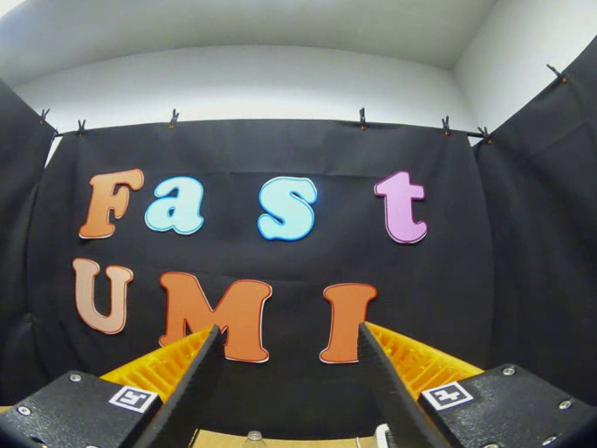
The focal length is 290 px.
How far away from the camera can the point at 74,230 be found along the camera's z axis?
2.685 feet

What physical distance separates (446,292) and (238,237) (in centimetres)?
69.6

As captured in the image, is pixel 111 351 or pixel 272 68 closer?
pixel 111 351

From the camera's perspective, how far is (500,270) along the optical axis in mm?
783

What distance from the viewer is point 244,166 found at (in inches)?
35.45

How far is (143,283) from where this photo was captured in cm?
77.6

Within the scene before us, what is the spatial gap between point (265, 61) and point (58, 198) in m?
1.979

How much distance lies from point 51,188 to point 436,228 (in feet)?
5.183

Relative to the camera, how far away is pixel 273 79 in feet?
6.436

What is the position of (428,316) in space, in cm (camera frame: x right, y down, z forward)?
(41.0, 33.7, 77.6)

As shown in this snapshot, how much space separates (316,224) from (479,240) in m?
0.595

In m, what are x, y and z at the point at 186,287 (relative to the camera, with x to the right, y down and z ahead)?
(-0.335, 0.223, 0.778)

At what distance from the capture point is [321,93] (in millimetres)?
1974

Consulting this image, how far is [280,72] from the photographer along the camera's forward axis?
6.489ft

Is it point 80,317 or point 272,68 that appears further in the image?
point 272,68

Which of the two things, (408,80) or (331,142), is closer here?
(331,142)

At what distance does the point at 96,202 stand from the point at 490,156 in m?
1.566

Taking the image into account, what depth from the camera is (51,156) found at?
3.154 ft

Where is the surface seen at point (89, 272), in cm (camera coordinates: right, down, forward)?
(-72.7, 20.7, 76.9)

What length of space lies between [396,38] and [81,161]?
2667 millimetres

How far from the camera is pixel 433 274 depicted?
32.47 inches
